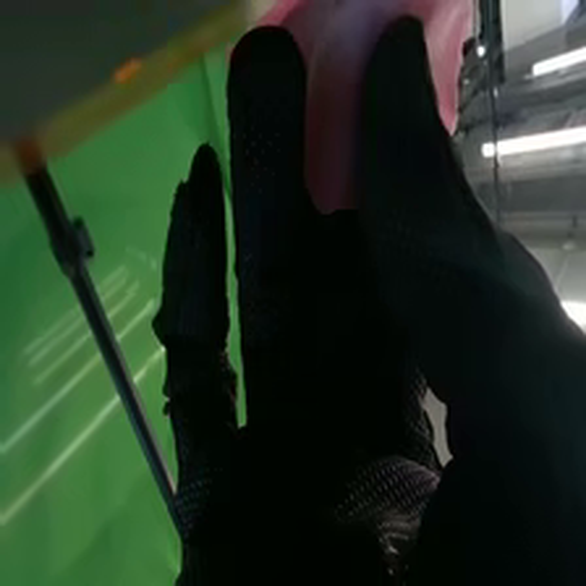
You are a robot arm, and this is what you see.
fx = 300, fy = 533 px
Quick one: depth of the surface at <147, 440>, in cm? 40.6cm
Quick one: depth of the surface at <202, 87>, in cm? 122.6cm
